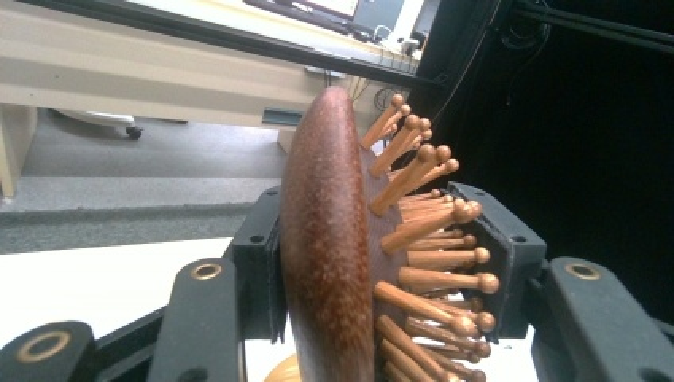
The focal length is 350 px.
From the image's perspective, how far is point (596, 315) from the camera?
0.197 ft

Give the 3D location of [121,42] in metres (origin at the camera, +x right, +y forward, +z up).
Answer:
(-0.641, 1.017, 0.442)

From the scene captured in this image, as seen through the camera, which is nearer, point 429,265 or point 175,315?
point 175,315

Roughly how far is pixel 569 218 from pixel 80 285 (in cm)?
131.1

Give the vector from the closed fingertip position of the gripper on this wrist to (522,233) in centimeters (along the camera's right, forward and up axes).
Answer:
(3.5, -2.8, -0.4)

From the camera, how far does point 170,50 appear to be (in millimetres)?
1086

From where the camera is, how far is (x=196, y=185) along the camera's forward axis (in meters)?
1.47

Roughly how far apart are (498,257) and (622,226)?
1229 mm

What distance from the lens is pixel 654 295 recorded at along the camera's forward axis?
3.097 ft

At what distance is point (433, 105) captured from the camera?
1.32m

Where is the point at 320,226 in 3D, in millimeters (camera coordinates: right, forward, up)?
(-3, 70, -7)

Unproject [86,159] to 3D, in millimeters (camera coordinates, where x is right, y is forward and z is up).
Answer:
(-1011, 1380, 123)

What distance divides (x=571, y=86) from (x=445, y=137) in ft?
1.42

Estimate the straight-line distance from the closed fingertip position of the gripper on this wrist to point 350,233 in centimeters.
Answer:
4.5

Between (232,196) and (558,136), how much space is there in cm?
126.4

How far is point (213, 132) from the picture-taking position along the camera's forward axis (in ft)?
6.32

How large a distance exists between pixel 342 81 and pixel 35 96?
3.344 feet

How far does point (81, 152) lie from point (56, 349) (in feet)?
5.56

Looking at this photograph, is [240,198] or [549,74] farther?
[240,198]

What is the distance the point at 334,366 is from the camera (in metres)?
0.07

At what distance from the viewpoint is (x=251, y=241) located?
0.09 metres

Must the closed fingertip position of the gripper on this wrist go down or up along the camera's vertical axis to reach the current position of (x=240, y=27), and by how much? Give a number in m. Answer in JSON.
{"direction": "up", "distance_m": 0.540}

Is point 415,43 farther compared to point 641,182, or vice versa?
point 415,43

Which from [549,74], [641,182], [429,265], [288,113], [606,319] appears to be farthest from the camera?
[288,113]

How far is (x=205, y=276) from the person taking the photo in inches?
2.91

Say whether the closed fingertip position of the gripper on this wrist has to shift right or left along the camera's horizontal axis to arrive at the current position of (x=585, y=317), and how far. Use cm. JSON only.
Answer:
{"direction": "right", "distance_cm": 3.3}

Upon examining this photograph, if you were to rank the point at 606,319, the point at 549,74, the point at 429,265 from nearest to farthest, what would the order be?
the point at 606,319 → the point at 429,265 → the point at 549,74
